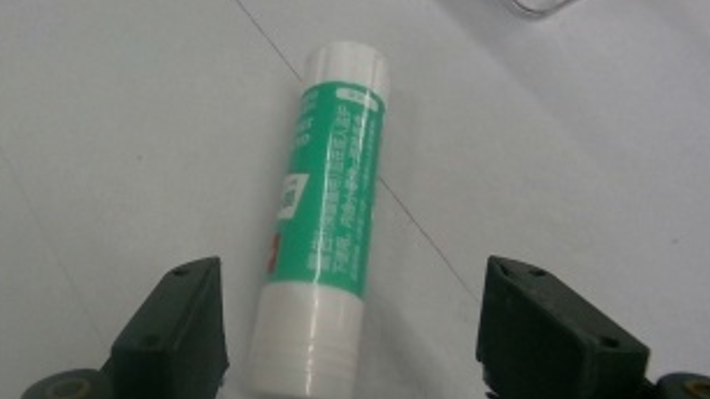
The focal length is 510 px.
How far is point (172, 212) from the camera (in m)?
0.149
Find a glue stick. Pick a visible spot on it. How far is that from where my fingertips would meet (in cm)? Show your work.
Where the fingertips would meet: at (347, 295), depth ≈ 11.2 cm
Glue stick: at (309, 307), depth ≈ 11.4 cm
Forward = object depth − fingertip depth = 11.4 − 11.2 = 0.2 cm
Right of the fingertips ≈ -0.8 cm
Down from the fingertips ≈ 0.3 cm
Distance = √(forward² + right² + down²) = √(0.2² + (-0.8)² + 0.3²) = 0.9 cm
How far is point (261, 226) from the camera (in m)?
0.148
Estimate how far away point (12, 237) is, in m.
0.147
